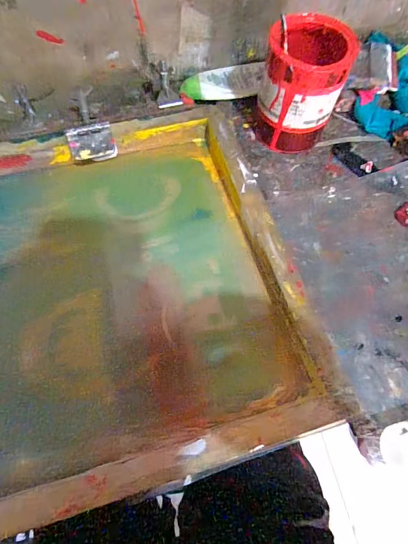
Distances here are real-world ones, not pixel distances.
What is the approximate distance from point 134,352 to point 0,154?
1.100 ft

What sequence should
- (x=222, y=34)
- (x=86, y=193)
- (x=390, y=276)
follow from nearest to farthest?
(x=390, y=276) < (x=86, y=193) < (x=222, y=34)

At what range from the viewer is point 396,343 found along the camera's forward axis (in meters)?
0.397

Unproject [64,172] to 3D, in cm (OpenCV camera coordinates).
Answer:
(-20.0, -14.2, 49.0)

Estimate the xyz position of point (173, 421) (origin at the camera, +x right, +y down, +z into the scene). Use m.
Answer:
(-0.032, 0.156, 0.360)

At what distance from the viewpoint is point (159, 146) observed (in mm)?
515

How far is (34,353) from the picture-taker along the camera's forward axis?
398mm

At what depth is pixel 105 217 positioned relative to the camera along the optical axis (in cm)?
47.1

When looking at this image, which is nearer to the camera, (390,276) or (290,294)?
(290,294)

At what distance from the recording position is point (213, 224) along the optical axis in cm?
47.2

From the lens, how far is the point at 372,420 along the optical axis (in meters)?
0.377

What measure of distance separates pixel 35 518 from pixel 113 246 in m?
0.294

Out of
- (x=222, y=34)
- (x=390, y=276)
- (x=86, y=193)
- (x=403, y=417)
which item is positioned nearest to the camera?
(x=403, y=417)

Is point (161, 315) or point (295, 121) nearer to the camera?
point (161, 315)

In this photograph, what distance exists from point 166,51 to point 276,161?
0.806 ft

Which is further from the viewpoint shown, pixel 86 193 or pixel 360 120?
pixel 360 120

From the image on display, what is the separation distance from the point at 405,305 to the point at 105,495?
387 millimetres

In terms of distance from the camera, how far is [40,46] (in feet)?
1.606

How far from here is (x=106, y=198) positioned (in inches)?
19.00

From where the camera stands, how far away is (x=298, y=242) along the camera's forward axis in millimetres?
461

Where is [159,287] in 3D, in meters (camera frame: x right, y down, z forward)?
(-0.056, 0.020, 0.432)

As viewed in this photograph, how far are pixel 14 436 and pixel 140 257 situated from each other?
0.243 m

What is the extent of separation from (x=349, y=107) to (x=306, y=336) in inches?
15.50
